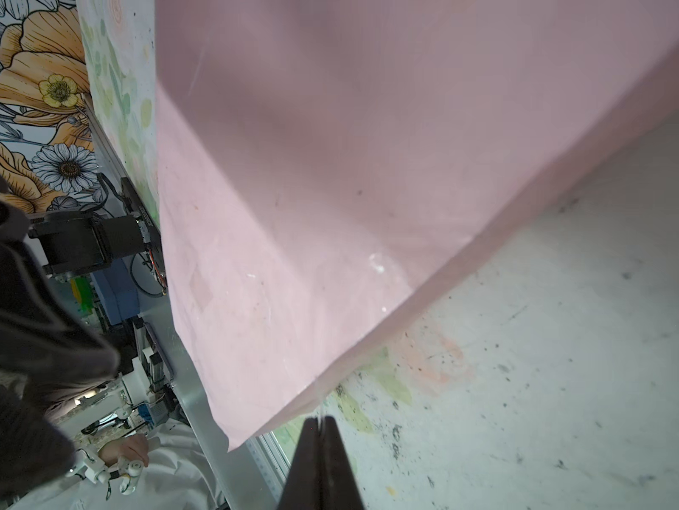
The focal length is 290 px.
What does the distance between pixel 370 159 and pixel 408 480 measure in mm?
223

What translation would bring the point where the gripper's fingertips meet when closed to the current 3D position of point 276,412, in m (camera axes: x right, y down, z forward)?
(-0.020, 0.009, 0.029)

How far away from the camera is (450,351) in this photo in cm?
15.0

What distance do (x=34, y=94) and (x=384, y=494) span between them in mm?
801

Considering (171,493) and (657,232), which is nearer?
(657,232)

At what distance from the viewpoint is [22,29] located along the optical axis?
0.44 meters

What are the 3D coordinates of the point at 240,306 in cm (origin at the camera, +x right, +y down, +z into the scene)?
(-4.3, 2.1, 11.9)

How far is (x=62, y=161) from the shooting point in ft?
1.96

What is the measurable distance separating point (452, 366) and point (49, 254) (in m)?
0.50

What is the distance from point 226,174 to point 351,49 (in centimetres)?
5.9

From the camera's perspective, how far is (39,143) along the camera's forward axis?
54.9 centimetres

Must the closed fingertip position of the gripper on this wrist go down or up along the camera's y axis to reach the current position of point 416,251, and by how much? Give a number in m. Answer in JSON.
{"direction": "up", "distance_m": 0.056}

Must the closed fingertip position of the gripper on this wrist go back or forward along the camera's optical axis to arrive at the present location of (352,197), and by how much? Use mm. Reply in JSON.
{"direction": "back", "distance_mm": 27}

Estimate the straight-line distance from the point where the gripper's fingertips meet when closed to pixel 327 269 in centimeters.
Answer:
5.4

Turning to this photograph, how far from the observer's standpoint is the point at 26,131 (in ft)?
1.72

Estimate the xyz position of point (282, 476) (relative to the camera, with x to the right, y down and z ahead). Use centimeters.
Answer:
(-7.8, 28.1, 36.7)

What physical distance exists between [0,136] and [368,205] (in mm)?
807

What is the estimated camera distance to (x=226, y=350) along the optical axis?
0.14 metres

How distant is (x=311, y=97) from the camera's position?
64 millimetres

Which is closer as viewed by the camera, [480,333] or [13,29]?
[480,333]

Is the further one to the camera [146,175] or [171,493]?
[171,493]

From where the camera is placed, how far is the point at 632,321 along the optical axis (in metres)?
0.10

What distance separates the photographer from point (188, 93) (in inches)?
3.82

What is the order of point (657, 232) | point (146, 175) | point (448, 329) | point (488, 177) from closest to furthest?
point (488, 177)
point (657, 232)
point (448, 329)
point (146, 175)

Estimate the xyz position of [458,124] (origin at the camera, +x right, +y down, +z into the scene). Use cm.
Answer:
(1.8, -1.8, 4.6)

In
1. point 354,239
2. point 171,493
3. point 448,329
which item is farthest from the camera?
point 171,493
